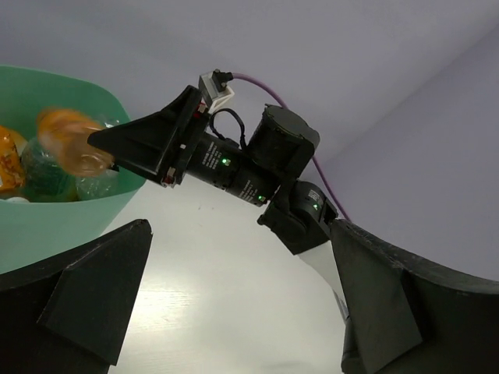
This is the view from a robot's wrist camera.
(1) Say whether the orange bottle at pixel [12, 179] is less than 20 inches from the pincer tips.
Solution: yes
